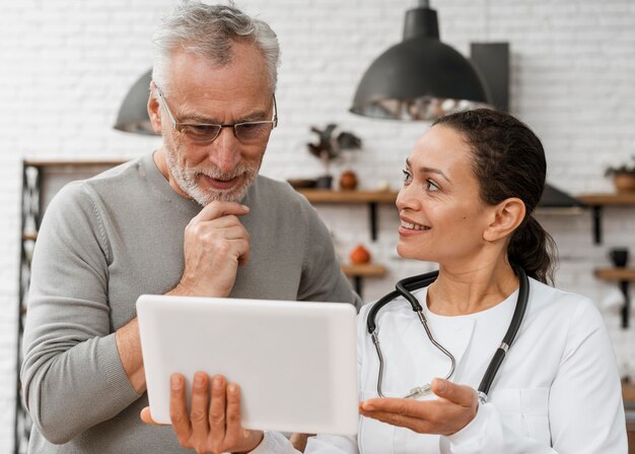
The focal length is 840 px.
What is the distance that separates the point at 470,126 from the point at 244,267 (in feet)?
1.88

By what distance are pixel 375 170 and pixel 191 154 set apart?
3.72 metres

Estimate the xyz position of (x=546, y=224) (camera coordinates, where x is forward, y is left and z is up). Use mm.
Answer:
(5258, -1427, 13)

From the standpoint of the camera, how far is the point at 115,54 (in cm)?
536

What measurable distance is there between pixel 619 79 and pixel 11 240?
3.96 meters

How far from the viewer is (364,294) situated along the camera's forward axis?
5297mm

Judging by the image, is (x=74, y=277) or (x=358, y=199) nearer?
(x=74, y=277)

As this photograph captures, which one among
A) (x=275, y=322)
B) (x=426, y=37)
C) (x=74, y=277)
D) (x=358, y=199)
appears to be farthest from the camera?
(x=358, y=199)

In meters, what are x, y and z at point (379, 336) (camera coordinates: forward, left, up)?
(1.68, -0.12, -0.22)

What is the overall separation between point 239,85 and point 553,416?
2.76 feet

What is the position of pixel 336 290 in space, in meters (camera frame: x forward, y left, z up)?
(2.07, -0.05, -0.16)

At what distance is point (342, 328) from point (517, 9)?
4.55m

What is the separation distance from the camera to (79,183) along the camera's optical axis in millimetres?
1747

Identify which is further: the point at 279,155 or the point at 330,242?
the point at 279,155

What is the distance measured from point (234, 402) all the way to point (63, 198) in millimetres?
669

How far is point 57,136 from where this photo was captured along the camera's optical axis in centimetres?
537

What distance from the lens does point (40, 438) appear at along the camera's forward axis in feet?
5.62

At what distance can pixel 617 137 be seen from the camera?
17.3ft

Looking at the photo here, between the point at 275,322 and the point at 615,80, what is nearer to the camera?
the point at 275,322

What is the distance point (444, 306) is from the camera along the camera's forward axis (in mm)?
1685

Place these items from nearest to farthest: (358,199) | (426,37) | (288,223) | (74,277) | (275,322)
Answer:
1. (275,322)
2. (74,277)
3. (288,223)
4. (426,37)
5. (358,199)

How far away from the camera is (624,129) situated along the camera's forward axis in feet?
17.3

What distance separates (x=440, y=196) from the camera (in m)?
1.63
